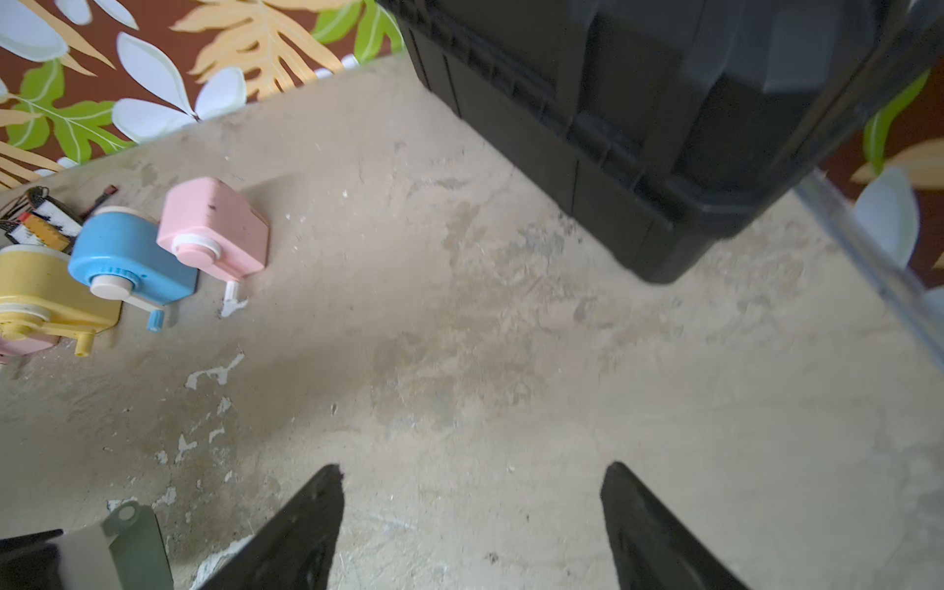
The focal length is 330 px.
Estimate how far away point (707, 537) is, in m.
0.207
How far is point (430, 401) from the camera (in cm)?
27.1
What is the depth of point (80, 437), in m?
0.318
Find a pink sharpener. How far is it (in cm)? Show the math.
Location: (214, 232)
Endpoints: (187, 265), (243, 196)
Span in pixels = sqrt((243 - 187)**2 + (265 - 196)**2) = 89 px
True span ~ 8.1 cm
Depth = focal length * true span / span in pixels = 330 * 8.1 / 89 = 30.0 cm
